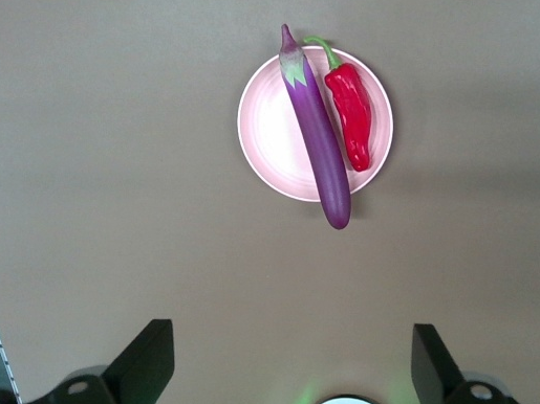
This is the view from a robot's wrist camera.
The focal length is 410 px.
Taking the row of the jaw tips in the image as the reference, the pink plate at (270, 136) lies above it.
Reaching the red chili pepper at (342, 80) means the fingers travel 0.037 meters right, 0.167 meters up and 0.322 meters forward.
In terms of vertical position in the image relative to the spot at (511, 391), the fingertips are further up.
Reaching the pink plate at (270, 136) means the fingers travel 0.055 meters left, 0.105 meters up and 0.384 meters forward.
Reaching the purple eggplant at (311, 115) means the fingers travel 0.002 meters right, 0.126 meters up and 0.322 meters forward.
